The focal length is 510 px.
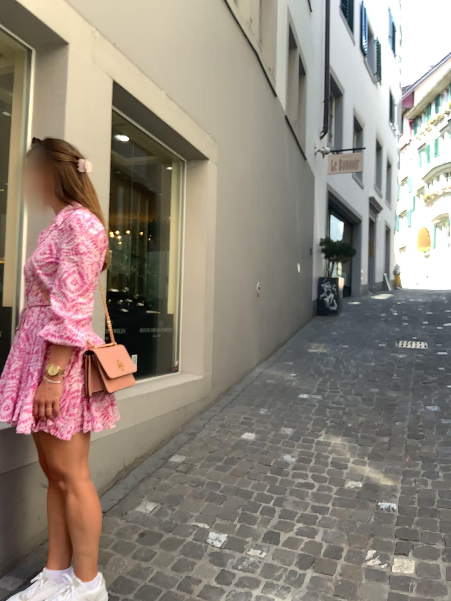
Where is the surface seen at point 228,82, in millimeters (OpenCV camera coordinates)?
(12, -1890, 4410)

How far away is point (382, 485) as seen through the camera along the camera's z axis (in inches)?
108

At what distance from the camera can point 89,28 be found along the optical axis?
2529 mm

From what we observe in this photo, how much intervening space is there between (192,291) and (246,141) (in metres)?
1.75

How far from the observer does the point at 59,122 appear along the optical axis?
2.34 metres

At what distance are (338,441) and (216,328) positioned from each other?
55.9 inches

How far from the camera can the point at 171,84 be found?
3.40 metres

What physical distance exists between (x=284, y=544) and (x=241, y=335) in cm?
263

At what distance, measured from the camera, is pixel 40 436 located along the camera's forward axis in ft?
5.84

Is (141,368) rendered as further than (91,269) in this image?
Yes

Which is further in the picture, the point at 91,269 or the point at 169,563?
the point at 169,563

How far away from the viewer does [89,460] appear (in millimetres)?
2650

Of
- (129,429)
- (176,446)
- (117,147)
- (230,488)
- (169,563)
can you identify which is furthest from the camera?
(117,147)

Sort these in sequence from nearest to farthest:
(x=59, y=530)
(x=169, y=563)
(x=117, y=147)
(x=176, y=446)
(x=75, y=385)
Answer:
1. (x=75, y=385)
2. (x=59, y=530)
3. (x=169, y=563)
4. (x=176, y=446)
5. (x=117, y=147)

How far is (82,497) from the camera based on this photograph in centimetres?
180

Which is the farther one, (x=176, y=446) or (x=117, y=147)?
(x=117, y=147)

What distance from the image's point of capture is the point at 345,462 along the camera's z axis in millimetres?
3057

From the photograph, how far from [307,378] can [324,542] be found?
264 centimetres

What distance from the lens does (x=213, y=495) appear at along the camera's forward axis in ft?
8.69

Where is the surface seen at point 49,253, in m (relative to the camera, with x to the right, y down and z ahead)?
(-0.61, -0.16, 1.74)

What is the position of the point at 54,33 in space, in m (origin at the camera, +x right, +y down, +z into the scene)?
(-0.79, -1.21, 2.31)

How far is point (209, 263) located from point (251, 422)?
1.29 metres

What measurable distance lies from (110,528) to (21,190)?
5.51ft
